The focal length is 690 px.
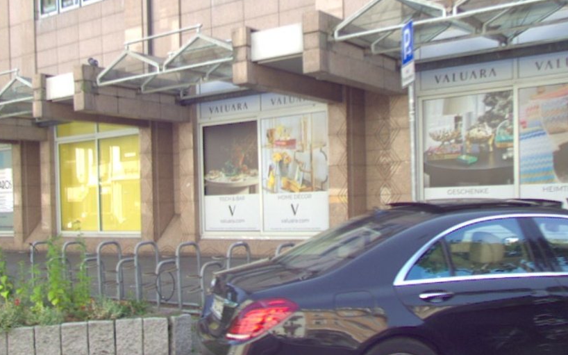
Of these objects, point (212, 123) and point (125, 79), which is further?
point (212, 123)

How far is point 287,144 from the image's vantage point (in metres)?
15.0

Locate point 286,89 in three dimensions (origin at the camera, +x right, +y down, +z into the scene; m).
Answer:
(0.02, -1.49, 12.34)

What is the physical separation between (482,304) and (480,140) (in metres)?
8.62

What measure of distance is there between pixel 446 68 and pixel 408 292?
926cm

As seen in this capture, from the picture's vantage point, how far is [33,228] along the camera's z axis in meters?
20.1

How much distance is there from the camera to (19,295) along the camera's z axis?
7.10 m

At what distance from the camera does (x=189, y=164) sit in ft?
53.3

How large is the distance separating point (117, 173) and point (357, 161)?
24.5 ft

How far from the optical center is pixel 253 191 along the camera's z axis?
1555 centimetres

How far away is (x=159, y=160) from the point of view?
17107mm

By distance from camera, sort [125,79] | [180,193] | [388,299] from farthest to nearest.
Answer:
[180,193] → [125,79] → [388,299]

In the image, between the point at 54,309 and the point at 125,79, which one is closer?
the point at 54,309

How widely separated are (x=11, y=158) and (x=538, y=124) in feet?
48.2

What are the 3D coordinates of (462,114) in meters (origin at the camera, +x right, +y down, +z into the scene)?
(3.19, -1.10, 13.05)

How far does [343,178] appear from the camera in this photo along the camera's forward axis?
1403 centimetres

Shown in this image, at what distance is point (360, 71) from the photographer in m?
11.7

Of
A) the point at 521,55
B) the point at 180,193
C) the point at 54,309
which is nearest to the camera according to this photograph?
the point at 54,309

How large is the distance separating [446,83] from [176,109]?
6.07 meters

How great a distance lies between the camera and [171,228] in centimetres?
1714

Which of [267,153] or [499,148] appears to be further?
[267,153]

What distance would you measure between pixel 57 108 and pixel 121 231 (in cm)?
489

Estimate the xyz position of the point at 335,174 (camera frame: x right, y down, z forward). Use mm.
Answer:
(994, -51, 14119)
